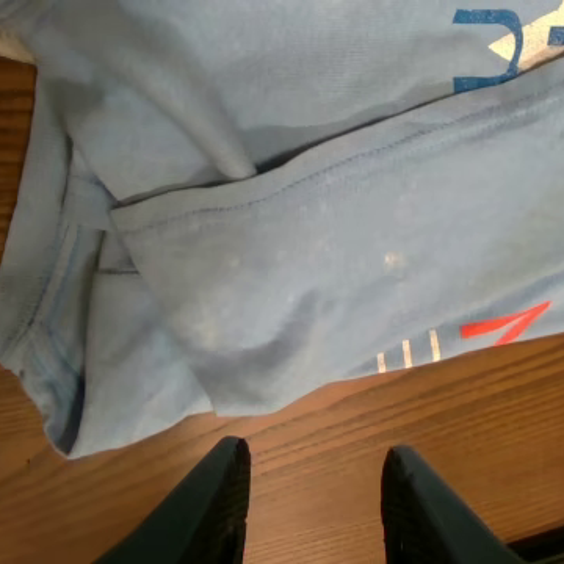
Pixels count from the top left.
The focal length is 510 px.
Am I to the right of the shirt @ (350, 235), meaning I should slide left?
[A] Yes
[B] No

B

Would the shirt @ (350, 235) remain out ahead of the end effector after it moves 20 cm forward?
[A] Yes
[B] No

B

